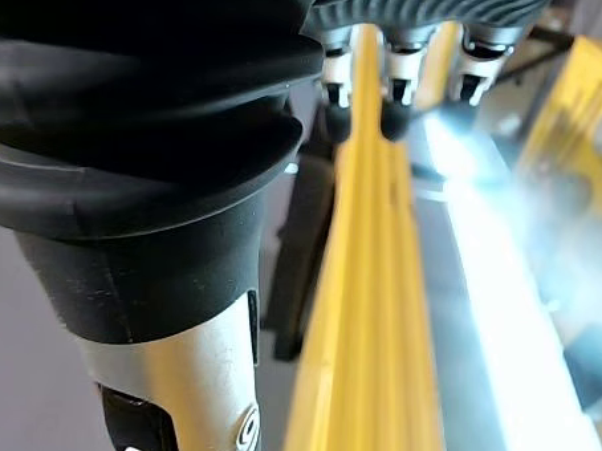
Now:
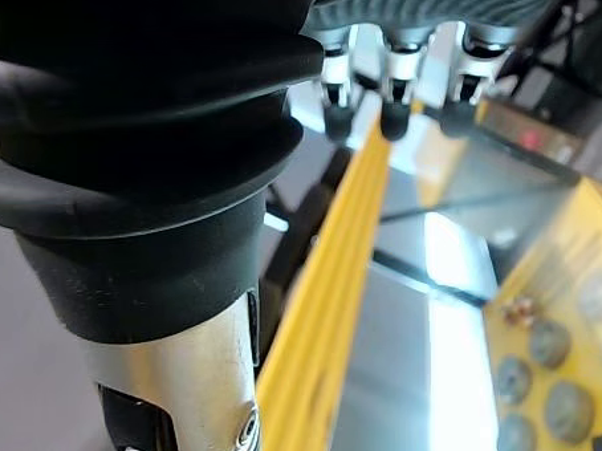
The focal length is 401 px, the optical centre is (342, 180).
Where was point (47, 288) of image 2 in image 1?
on the gripper
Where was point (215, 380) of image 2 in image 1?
on the gripper
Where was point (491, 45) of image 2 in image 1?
on the gripper
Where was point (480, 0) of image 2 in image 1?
on the gripper
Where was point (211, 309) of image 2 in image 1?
on the gripper
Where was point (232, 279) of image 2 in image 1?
on the gripper
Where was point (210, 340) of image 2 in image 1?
on the gripper
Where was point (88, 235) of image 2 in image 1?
on the gripper
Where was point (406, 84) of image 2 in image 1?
on the gripper
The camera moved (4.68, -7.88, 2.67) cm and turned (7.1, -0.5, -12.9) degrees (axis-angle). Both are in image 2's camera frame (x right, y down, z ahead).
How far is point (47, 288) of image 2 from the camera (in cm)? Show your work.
Match in image 1: it moves with the camera, so can't triangulate
Estimated depth ≈ 6.2 cm
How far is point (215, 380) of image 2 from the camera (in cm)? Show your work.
Match in image 1: it moves with the camera, so can't triangulate
Estimated depth ≈ 7.8 cm
